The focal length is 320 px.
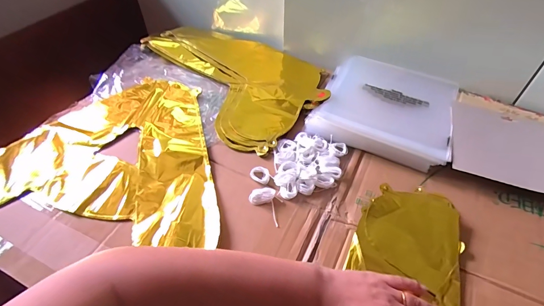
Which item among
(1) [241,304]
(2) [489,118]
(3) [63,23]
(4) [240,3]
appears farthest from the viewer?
(3) [63,23]

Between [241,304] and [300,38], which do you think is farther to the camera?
[300,38]

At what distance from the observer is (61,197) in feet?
1.556

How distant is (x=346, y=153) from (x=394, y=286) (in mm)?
224

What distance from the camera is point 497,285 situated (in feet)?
1.251

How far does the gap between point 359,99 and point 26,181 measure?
0.564 metres

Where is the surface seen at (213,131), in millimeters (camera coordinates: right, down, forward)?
(-96, -36, 546)

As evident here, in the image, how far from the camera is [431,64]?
66.0cm

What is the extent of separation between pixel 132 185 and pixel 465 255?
46.0 centimetres

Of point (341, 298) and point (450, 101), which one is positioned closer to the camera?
point (341, 298)

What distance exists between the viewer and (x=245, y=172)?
1.621 feet

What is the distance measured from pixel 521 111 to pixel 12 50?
45.91 inches

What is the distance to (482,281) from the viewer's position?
384 mm

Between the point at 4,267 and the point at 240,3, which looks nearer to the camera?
the point at 4,267

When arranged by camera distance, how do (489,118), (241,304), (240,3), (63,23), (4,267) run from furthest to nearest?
(63,23), (240,3), (489,118), (4,267), (241,304)

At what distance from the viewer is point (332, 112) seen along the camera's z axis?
546mm

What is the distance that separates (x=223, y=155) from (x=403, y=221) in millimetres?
283

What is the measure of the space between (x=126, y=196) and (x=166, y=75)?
0.967ft

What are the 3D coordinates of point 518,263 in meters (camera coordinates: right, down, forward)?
(0.317, 0.142, 0.400)

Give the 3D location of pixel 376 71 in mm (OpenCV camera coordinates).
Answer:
(206, -160, 628)

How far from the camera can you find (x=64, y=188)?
0.474m

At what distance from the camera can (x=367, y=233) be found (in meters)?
0.421

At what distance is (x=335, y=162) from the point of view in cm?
48.8
